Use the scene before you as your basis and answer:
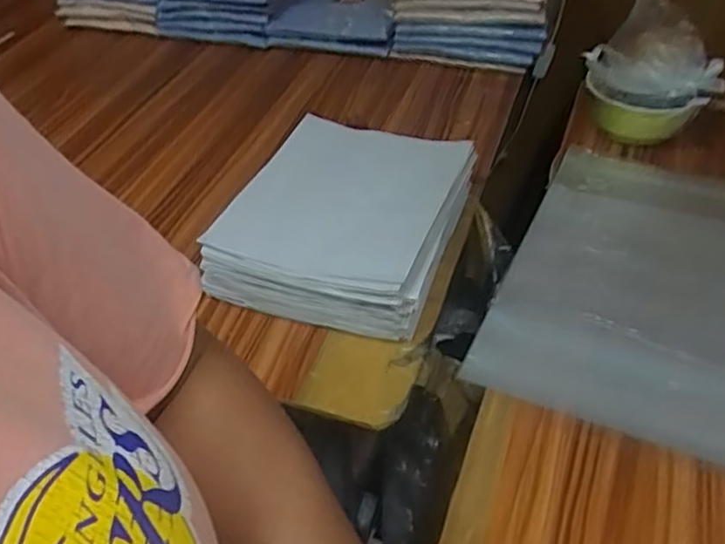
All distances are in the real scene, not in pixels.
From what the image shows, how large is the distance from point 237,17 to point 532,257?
71.3 centimetres

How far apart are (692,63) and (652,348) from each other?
39.6 cm

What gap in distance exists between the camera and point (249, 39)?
3.792 feet

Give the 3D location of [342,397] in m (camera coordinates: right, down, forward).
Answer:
(-0.018, 0.111, 0.593)

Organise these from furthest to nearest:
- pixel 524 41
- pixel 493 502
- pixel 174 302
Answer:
1. pixel 524 41
2. pixel 493 502
3. pixel 174 302

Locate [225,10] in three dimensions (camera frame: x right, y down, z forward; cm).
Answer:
(-23.3, -44.2, 113.8)

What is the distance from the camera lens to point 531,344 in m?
0.627

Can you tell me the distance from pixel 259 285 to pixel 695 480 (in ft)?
1.300

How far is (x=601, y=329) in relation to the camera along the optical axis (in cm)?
62.1

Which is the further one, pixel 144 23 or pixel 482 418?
pixel 144 23

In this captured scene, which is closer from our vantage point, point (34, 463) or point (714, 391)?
point (34, 463)

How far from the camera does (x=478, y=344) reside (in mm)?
640

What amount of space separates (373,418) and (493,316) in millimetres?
161

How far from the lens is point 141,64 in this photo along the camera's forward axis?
4.221ft

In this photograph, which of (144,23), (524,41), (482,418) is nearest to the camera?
(482,418)

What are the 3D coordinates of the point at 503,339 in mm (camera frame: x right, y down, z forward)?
(129, 63, 635)

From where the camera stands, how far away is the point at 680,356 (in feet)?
1.996

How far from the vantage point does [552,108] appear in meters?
1.205

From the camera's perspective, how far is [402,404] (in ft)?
1.935

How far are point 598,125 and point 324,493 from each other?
72.2 centimetres

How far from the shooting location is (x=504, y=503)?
0.512m

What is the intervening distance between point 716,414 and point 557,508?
164 mm

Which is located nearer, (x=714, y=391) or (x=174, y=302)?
(x=174, y=302)
